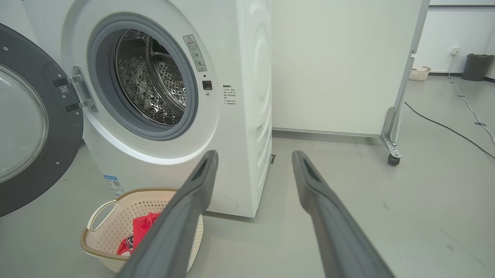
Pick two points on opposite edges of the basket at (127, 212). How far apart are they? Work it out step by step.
True size ≈ 23.5 cm
Edge pixels: (95, 257), (145, 188)
Size in pixels = √((145 - 95)² + (257 - 188)²) = 85 px
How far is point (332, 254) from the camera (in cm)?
6.3
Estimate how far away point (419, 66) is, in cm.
259.4
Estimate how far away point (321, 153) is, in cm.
104.5
